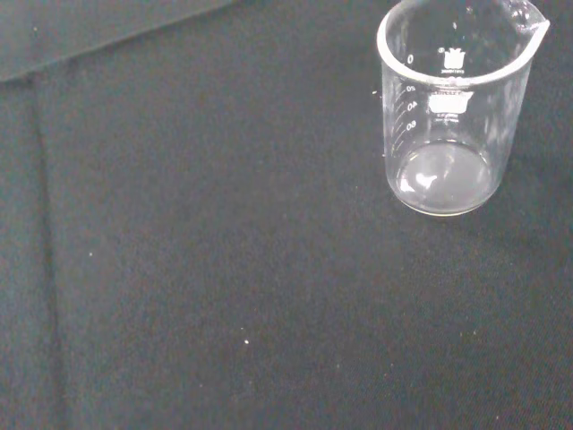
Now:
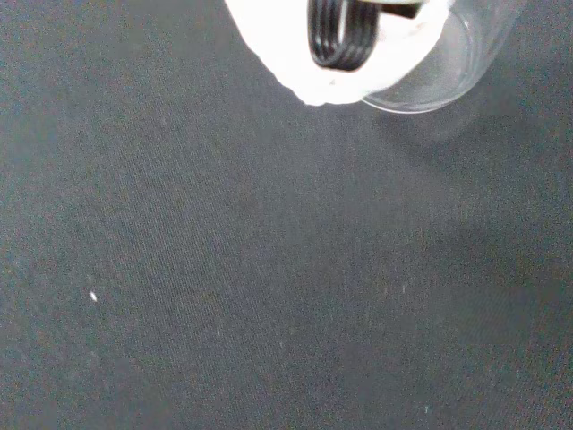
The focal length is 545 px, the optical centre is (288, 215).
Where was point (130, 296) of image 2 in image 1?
[272, 341]
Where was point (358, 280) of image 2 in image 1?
[438, 328]
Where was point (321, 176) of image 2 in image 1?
[404, 251]
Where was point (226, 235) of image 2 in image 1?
[337, 296]
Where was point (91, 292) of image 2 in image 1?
[245, 340]
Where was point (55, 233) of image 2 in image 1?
[216, 298]
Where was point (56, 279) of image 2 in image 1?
[220, 330]
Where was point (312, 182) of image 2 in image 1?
[398, 256]
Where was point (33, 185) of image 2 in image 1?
[197, 265]
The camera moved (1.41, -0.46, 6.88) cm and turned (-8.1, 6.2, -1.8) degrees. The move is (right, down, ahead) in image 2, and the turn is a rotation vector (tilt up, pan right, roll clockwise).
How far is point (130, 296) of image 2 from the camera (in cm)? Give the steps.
In image 1: (272, 341)
Lens distortion: small
Corrected for the turn = (272, 341) rotated by (8.1, -6.2, 1.8) degrees = (211, 261)
Disparity in x = 211 − 130 = 81 px
Pixels from centre = 211 − 288 = -77 px
Depth = (focal length × move right − pixels from centre × move ahead) ÷ disparity = (545 × 1.41 − (-77) × 6.88) ÷ 81 = (768.45 − (-529.76)) ÷ 81 = 1298.21 ÷ 81 = 16.0 cm
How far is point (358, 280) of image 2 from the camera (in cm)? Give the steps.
In image 1: (438, 328)
Lens distortion: small
Corrected for the turn = (438, 328) rotated by (8.1, -6.2, 1.8) degrees = (372, 251)
Disparity in y = 251 − 280 = -29 px
Pixels from centre = 251 − 215 = 36 px
Depth = (focal length × move down − pixels from centre × move ahead) ÷ disparity = (545 × (-0.46) − 36 × 6.88) ÷ (-29) = (-250.7 − 247.68) ÷ (-29) = -498.38 ÷ (-29) = 17.2 cm
